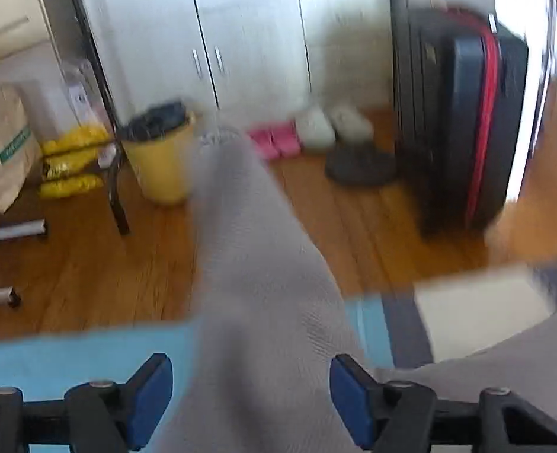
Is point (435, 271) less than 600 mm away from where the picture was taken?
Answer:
No.
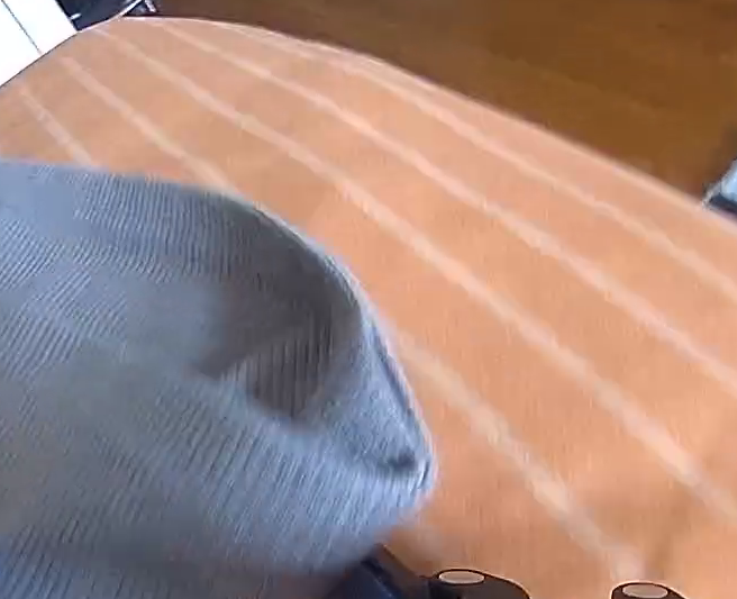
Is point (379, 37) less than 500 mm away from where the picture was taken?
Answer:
No.
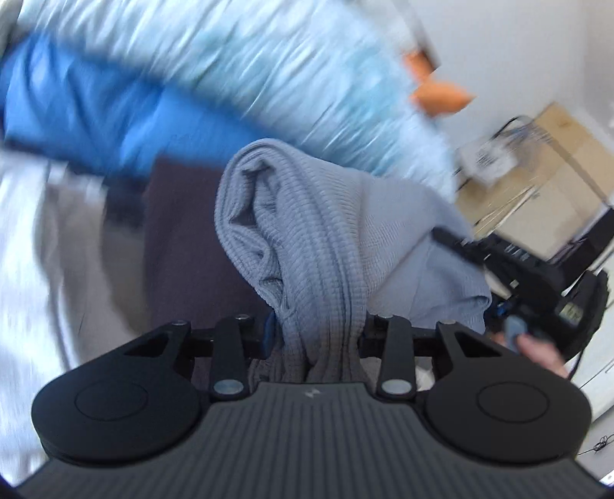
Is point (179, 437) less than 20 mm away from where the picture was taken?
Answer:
No.
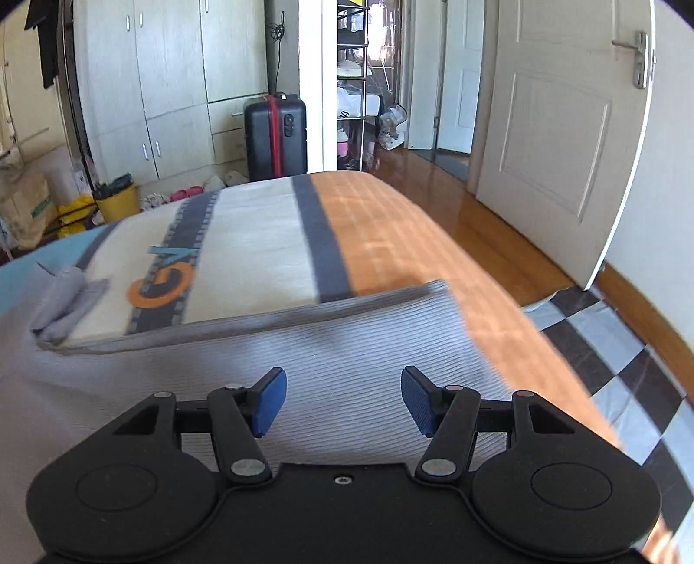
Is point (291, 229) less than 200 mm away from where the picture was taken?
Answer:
No.
